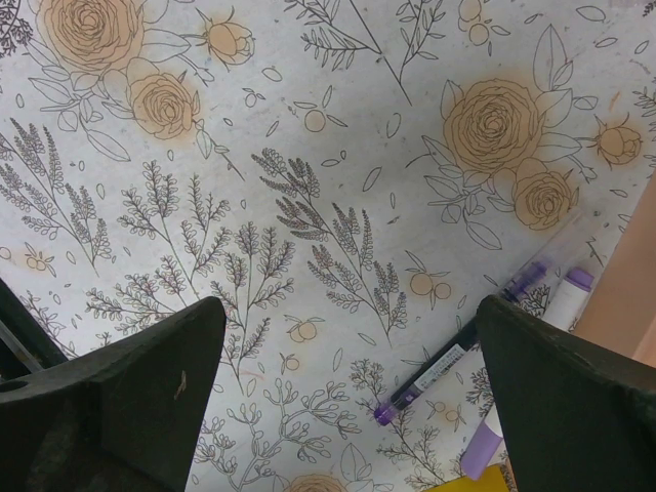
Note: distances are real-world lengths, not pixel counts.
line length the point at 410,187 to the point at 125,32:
5.3 in
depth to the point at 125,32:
7.3 in
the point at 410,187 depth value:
7.8 in
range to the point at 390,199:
7.8 in
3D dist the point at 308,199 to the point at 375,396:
4.2 in
